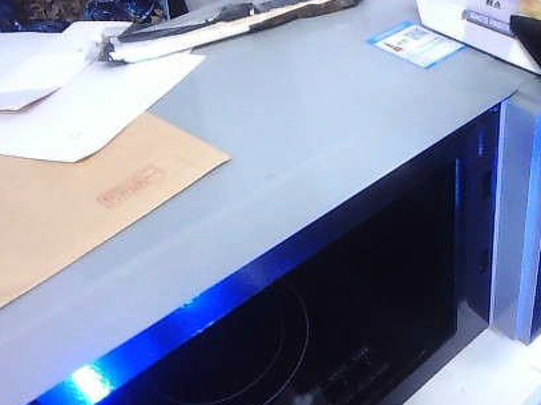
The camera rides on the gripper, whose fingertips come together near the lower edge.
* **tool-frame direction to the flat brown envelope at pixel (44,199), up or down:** down
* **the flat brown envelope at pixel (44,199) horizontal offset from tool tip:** 16.6 cm to the left
